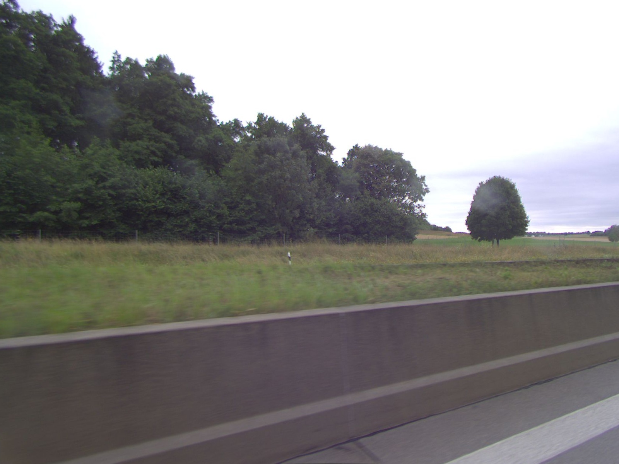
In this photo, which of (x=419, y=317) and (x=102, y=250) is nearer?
(x=419, y=317)

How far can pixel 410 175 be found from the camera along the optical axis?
53.4 metres

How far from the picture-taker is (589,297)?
4642mm

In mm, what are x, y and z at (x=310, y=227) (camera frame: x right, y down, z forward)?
(150, -366, 36812)

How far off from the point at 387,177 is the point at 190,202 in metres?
26.7

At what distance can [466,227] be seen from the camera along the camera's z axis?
169ft

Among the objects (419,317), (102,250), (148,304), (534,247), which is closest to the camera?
(148,304)

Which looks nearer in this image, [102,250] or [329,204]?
[102,250]

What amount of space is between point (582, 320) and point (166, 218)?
32.9 metres

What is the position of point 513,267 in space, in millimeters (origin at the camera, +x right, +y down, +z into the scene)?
(3802, 640, 6857)

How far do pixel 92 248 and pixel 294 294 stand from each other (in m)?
23.5

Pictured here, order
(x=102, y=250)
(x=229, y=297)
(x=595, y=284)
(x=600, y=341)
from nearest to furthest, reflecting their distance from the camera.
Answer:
(x=229, y=297), (x=600, y=341), (x=595, y=284), (x=102, y=250)

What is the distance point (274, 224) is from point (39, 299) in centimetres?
3449

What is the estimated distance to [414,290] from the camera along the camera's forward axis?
12.6 feet

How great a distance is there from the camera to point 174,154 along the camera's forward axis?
42.1 m

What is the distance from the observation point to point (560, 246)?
4474 centimetres

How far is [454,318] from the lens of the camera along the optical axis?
3521 mm

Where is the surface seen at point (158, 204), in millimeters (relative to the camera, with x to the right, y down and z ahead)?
(-12593, -2194, 32696)

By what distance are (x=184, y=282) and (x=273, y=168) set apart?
3370 centimetres

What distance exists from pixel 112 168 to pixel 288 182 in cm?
1503

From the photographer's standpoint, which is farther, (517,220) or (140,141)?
(517,220)

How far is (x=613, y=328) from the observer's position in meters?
4.76

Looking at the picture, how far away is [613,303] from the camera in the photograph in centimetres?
486
